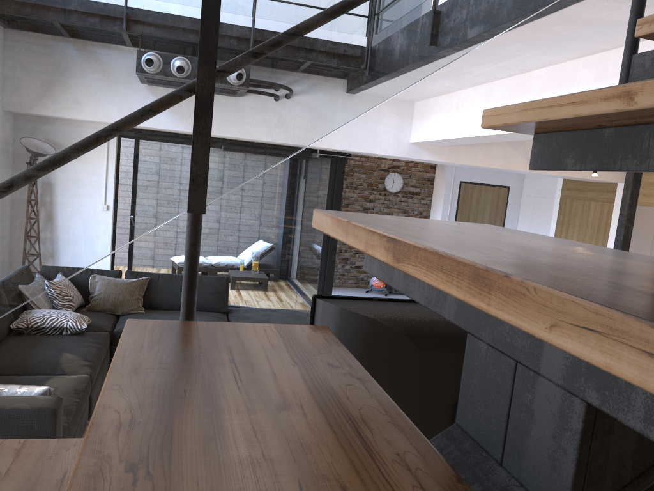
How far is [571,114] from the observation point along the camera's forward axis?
707 mm

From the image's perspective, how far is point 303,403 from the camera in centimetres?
59

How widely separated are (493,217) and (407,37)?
9.82m

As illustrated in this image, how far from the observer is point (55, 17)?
0.80m

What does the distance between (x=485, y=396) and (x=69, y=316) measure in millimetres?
4291

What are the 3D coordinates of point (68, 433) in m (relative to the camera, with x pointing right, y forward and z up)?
(-1.30, 2.86, -0.90)

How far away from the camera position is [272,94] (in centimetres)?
89

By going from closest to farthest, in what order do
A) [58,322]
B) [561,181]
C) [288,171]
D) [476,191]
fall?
[58,322] → [288,171] → [561,181] → [476,191]

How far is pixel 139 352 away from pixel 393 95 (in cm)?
57

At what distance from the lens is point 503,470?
1.60 feet

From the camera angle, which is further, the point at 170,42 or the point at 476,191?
the point at 476,191

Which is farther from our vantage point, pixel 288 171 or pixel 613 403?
pixel 288 171

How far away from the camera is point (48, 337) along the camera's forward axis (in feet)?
13.4

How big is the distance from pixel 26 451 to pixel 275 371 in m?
0.40

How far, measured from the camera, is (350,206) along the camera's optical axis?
398 inches

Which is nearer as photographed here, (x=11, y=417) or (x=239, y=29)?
(x=239, y=29)

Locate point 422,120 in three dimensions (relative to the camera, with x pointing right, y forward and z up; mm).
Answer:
(1035, 6138, 1448)

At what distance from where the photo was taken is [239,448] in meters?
0.48

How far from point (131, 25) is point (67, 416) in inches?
105

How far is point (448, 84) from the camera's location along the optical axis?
5.11 metres

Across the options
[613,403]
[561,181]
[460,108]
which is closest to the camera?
[613,403]

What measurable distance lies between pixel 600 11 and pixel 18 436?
11.1ft

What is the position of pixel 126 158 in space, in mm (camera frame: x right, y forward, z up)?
(-302, 855, 144)
